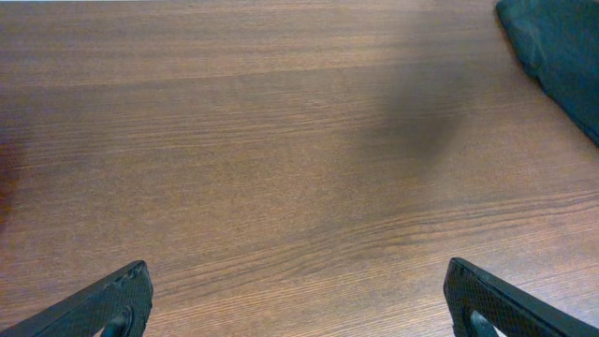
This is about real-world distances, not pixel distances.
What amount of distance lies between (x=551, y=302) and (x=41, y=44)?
0.719 meters

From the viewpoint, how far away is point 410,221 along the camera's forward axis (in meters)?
0.377

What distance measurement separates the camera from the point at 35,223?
310mm

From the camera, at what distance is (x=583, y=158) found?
0.464 m

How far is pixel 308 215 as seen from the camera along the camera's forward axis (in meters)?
0.360

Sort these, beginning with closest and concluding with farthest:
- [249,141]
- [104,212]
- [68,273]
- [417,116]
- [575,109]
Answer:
[68,273], [104,212], [249,141], [417,116], [575,109]

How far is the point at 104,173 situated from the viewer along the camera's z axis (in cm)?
34.1

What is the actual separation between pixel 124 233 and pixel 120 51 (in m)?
0.248

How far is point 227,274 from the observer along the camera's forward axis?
32.1 cm

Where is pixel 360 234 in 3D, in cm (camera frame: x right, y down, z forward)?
(7.2, 7.7, 36.1)

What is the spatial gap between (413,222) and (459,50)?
32.6cm

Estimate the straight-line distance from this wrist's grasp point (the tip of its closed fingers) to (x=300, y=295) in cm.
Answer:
25.1

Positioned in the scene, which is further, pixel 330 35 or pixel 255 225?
pixel 330 35

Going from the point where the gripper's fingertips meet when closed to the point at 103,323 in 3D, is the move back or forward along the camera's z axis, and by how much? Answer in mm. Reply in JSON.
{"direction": "back", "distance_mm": 22}

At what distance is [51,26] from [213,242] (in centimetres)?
36.7

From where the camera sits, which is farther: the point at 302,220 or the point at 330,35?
the point at 330,35

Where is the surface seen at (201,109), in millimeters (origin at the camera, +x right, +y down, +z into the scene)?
(-127, -76, 390)

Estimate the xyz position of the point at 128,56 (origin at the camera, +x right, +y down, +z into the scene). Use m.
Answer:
(-0.229, -0.150, 0.403)

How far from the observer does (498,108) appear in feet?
1.560

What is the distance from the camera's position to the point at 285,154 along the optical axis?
1.263ft

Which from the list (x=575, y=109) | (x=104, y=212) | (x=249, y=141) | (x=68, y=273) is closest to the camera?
(x=68, y=273)

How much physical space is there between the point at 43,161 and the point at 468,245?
1.671 ft

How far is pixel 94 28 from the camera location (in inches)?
16.18

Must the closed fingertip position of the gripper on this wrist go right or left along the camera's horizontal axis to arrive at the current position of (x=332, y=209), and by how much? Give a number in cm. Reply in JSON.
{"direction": "right", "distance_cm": 4.0}

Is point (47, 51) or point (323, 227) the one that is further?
point (47, 51)

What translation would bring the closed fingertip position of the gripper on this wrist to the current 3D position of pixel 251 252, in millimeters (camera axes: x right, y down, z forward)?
(-53, 57, 238)

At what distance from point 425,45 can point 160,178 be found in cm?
45.4
